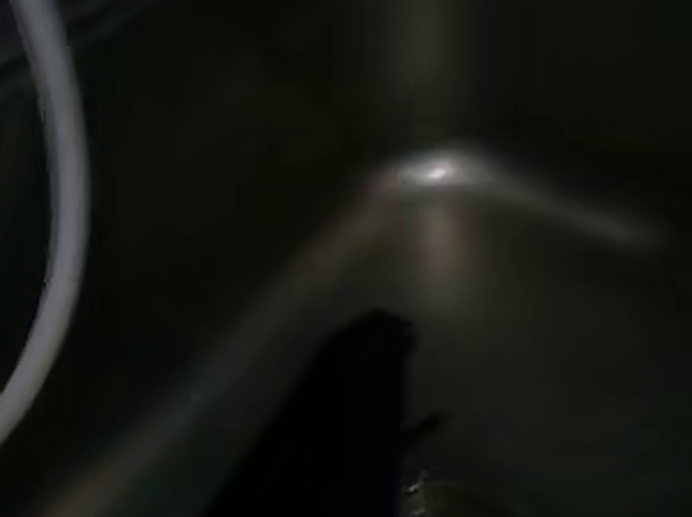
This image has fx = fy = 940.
depth of the spot at pixel 364,295
(A) 0.46 metres (B) 0.24 metres (C) 1.71 metres (D) 0.88 metres
=> (A) 0.46 metres
Is the gap between the camera and the spot at pixel 293,113 smaller than 0.94 metres?
(A) No (B) Yes
=> (B) Yes
From the camera's point of view, is the spot at pixel 408,187 or the spot at pixel 28,12 farther away?
(A) the spot at pixel 28,12 (B) the spot at pixel 408,187
=> (B) the spot at pixel 408,187
Need depth of the spot at pixel 495,31 from the camera.
(A) 0.14 metres (B) 0.08 metres (C) 0.24 metres (D) 0.44 metres
=> (D) 0.44 metres
Estimate the camera's range to the spot at pixel 670,217.
(A) 1.48 metres (B) 0.44 metres (C) 0.81 metres
=> (B) 0.44 metres
The spot at pixel 486,5 — depth?
(A) 0.43 metres (B) 0.84 metres (C) 1.66 metres (D) 0.22 metres
=> (A) 0.43 metres
